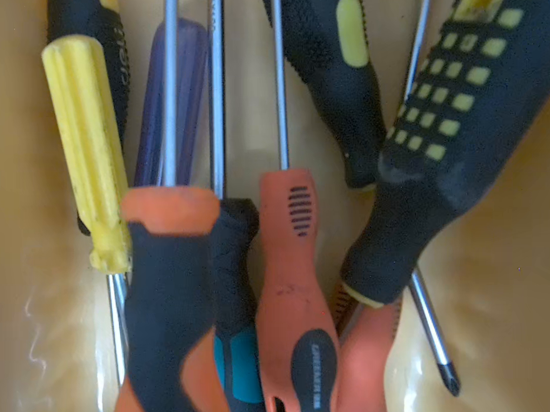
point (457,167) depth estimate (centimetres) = 11.1
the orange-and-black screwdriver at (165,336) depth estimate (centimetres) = 6.9
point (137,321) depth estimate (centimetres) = 7.0
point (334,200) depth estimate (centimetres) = 15.8
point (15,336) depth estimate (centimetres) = 10.4
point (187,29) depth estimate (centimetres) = 13.4
